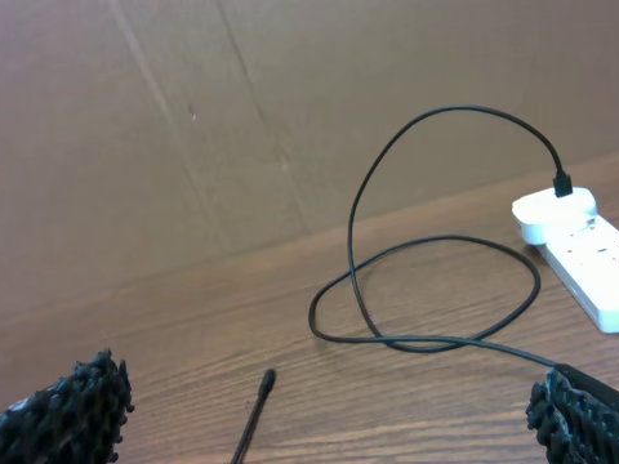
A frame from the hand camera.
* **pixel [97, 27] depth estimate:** 59 centimeters
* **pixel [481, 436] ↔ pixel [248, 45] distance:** 52 centimeters
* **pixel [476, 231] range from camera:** 48 centimeters
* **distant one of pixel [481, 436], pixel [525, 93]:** pixel [525, 93]
